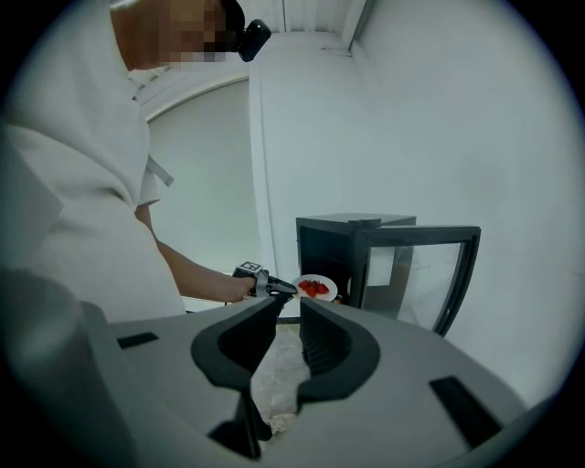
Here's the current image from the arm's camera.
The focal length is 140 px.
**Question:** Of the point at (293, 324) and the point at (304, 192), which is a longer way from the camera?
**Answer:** The point at (293, 324).

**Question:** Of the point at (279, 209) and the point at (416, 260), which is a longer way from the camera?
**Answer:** The point at (279, 209).

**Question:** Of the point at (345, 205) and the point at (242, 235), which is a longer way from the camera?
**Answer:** The point at (242, 235).

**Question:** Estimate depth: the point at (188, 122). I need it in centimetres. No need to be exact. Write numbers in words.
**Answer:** One hundred centimetres.

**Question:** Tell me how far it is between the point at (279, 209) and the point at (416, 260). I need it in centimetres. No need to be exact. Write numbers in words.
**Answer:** Eighty-nine centimetres.

